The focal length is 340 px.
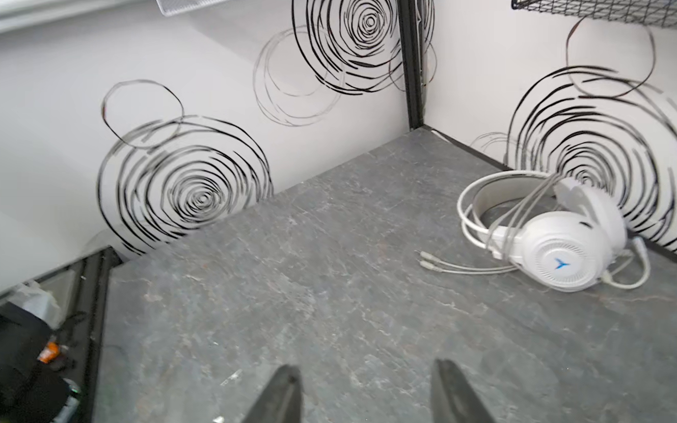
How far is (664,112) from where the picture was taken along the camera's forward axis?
40.2 cm

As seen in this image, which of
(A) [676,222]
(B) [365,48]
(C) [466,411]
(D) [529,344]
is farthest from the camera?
(B) [365,48]

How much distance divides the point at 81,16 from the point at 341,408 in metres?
0.642

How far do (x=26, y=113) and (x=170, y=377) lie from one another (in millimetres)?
453

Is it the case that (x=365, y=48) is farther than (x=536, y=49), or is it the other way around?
(x=365, y=48)

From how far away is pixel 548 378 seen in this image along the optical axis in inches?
14.11

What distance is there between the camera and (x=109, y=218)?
0.692 meters

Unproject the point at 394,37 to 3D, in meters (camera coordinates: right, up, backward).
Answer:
(0.131, 0.381, -0.761)

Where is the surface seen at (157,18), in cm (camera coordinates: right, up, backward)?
(-30.0, 30.5, -57.4)

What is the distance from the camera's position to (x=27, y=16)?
495 millimetres

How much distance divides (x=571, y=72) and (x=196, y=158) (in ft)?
2.259

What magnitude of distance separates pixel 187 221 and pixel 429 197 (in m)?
0.508

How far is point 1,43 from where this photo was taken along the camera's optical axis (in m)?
0.520

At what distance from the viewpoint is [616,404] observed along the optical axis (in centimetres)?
32.8

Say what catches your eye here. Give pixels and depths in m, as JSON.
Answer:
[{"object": "white headphones", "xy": [557, 249], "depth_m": 0.387}]

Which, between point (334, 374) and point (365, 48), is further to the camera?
point (365, 48)

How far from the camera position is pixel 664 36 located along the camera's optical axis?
0.370m

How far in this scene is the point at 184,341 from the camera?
1.657 ft
